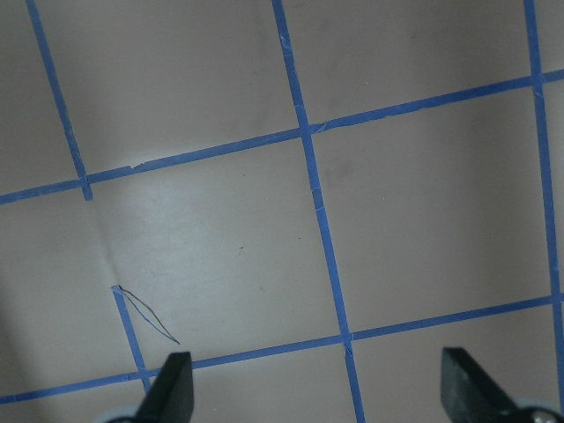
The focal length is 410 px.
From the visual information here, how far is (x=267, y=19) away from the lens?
407 millimetres

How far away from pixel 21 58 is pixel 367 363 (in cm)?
50.3

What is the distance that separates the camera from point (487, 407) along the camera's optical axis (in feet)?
0.36

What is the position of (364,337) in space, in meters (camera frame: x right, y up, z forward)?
(0.093, -0.146, 0.475)

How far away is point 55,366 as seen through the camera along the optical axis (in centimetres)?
49.4

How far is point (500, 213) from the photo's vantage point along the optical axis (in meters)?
0.44

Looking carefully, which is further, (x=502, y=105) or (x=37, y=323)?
(x=37, y=323)

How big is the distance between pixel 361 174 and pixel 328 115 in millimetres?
71

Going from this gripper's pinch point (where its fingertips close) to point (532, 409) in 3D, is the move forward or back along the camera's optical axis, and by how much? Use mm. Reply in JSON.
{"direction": "back", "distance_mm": 55}

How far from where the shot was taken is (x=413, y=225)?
17.55 inches

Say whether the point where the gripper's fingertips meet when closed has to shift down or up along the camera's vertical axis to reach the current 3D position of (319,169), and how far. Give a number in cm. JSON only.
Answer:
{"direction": "up", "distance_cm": 10.2}

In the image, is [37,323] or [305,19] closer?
[305,19]

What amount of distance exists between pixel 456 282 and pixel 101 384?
0.44m

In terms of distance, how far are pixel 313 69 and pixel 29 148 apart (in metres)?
0.32

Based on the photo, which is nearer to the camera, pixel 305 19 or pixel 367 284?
pixel 305 19

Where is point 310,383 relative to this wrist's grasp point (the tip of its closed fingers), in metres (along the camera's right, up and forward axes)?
(0.020, -0.148, 0.329)

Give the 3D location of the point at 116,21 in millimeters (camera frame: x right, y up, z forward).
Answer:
(-168, 191, 411)

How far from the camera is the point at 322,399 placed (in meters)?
0.49

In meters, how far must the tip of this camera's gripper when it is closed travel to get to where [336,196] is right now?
0.29

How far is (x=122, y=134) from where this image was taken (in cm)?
43.5

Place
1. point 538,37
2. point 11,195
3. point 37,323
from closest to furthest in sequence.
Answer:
point 538,37, point 11,195, point 37,323

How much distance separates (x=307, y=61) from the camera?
0.41 meters

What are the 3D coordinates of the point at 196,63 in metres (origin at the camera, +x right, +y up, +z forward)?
(-0.089, 0.151, 0.418)

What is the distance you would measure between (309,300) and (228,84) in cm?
25.2

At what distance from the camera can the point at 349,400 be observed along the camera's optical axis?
492mm

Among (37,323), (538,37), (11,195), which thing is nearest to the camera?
(538,37)

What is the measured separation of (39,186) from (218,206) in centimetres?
19.9
